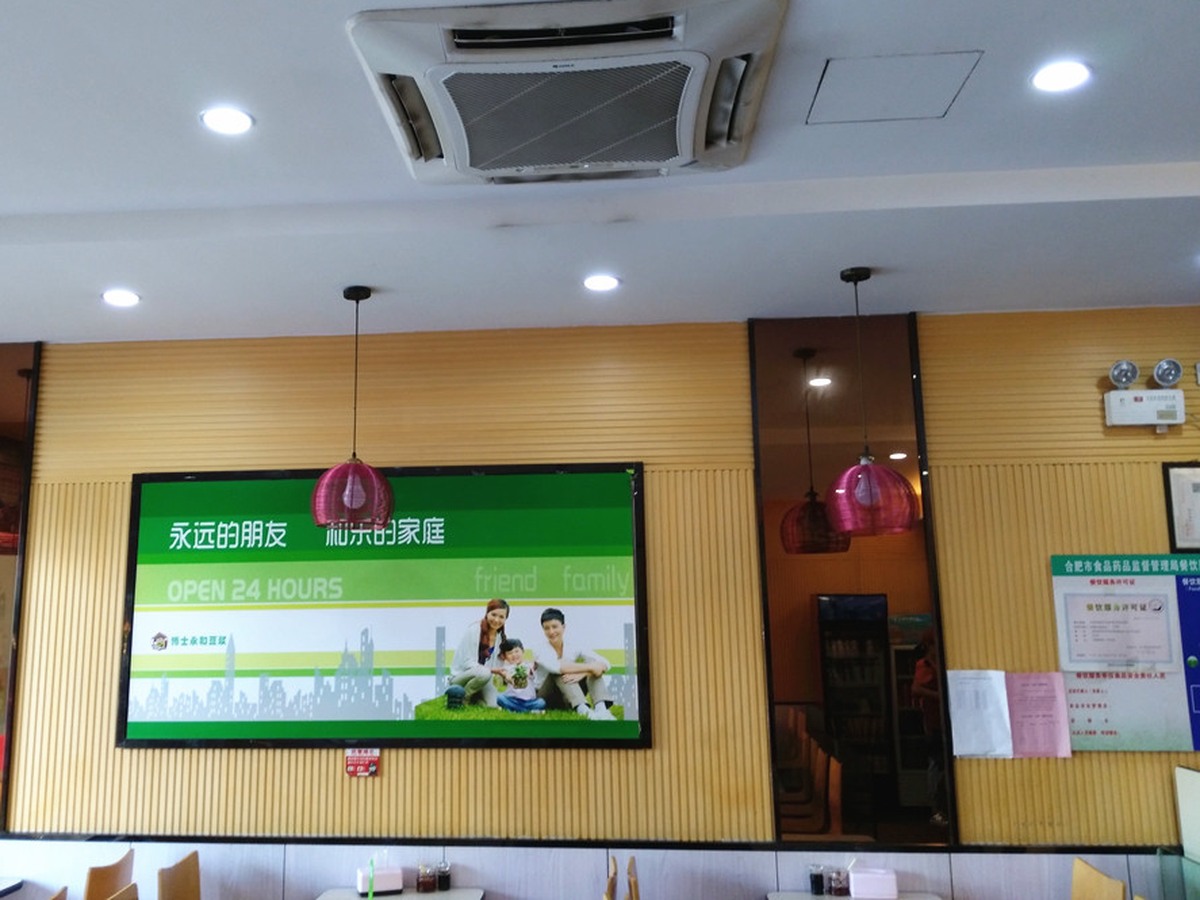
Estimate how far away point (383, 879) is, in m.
4.111
